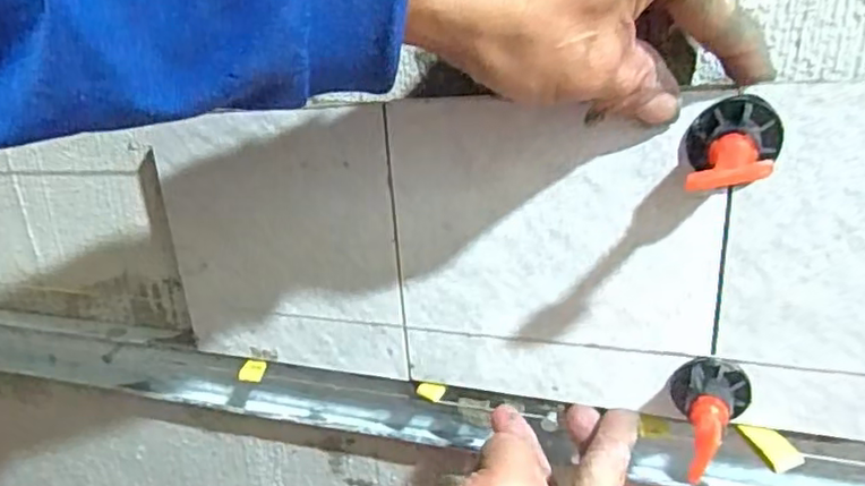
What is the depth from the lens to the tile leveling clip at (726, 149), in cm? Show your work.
Opposite edges: (682, 143), (783, 143)
Real span across the view ≈ 3.8 cm
Apparent span = 783 − 682 = 101 px
Focal length ≈ 710 px
Depth = focal length × real span / apparent span = 710 × 3.8 / 101 = 26.7 cm
